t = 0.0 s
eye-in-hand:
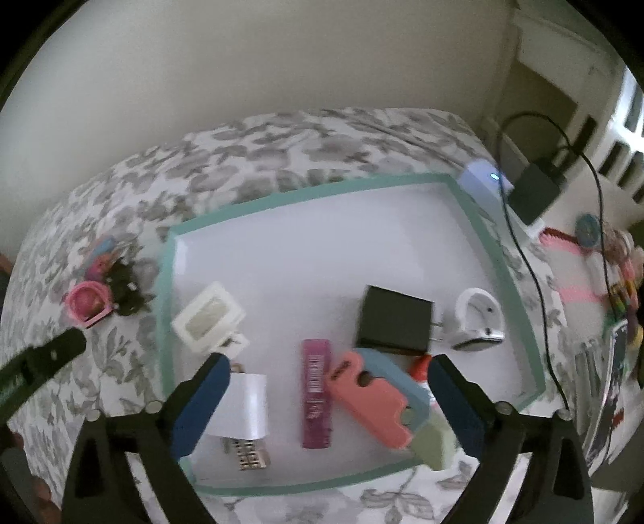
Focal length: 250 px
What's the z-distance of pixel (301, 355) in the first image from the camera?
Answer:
18.3 centimetres.
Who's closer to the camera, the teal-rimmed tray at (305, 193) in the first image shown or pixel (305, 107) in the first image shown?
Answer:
The teal-rimmed tray at (305, 193) in the first image shown.
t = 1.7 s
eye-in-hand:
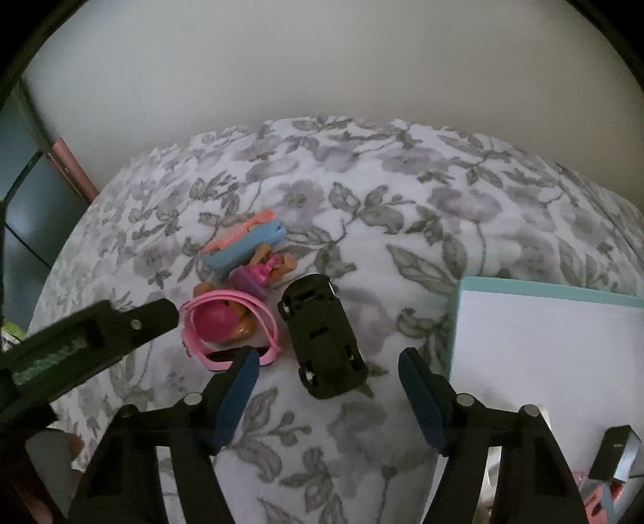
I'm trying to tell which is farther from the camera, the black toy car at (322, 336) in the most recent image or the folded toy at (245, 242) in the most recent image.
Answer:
The folded toy.
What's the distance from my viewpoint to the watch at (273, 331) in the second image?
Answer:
15.1 centimetres.
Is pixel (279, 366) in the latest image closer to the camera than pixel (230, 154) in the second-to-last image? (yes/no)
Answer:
Yes.
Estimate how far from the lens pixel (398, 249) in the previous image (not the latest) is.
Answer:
21.8 centimetres.
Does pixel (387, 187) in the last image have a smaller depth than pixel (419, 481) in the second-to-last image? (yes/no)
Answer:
No.
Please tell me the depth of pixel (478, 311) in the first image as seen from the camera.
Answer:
19.1 centimetres.
